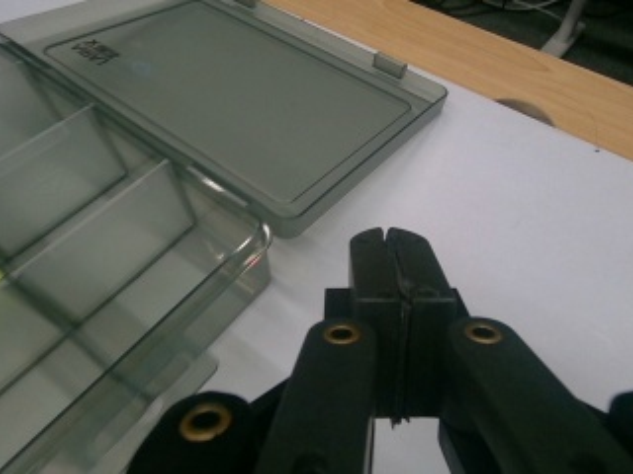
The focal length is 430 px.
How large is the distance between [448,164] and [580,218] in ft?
0.222

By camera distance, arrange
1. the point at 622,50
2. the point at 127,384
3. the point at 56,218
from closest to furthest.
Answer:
the point at 127,384
the point at 56,218
the point at 622,50

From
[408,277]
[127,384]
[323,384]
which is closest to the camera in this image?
[323,384]

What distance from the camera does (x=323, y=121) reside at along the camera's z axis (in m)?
0.230

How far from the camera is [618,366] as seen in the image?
0.157 metres

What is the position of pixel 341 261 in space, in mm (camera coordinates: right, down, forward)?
(11, 11, 186)

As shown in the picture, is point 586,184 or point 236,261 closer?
point 236,261

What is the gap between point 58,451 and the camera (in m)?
0.115

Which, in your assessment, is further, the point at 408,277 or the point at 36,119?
the point at 36,119

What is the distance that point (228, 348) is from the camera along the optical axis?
166 mm

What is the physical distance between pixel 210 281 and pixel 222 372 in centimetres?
4.4

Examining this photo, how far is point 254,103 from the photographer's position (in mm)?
240

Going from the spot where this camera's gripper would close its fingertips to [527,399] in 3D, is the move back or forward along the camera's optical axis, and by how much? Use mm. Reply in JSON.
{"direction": "back", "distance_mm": 57}

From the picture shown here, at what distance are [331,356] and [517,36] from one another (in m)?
1.655

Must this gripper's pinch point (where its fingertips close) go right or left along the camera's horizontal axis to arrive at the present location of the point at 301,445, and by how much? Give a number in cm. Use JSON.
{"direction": "left", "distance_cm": 1.9}

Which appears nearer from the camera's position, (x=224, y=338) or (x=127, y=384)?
(x=127, y=384)

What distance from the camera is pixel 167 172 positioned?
0.166 metres

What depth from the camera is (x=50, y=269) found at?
147mm

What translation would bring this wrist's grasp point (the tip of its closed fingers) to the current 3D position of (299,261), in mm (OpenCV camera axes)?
(-24, 2, 75)

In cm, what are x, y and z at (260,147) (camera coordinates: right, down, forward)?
(-2.8, -4.6, 22.1)

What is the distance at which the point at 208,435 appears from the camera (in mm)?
56

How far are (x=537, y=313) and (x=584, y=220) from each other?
0.059 metres

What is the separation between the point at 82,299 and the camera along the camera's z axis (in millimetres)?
166

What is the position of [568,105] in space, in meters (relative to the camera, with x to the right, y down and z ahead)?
(0.164, -0.085, 0.266)

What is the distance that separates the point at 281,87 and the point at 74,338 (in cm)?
16.4

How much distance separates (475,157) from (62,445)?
20.4 cm

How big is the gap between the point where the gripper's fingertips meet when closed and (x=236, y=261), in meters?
0.053
